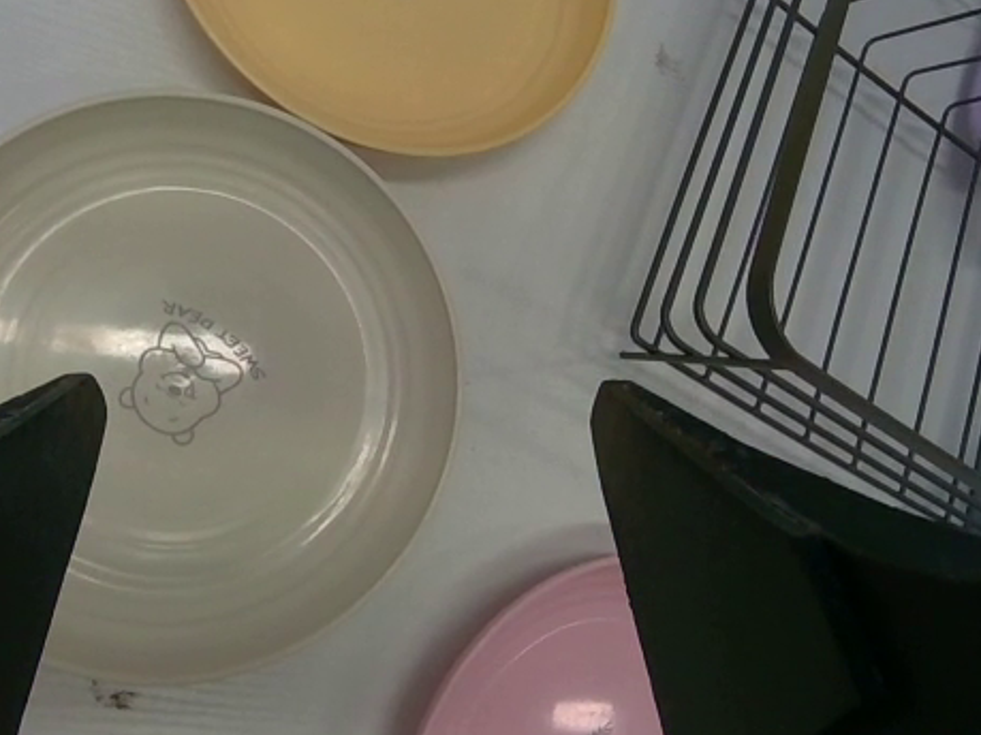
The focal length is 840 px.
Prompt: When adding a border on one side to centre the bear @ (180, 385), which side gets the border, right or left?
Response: left

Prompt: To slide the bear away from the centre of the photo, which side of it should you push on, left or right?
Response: right

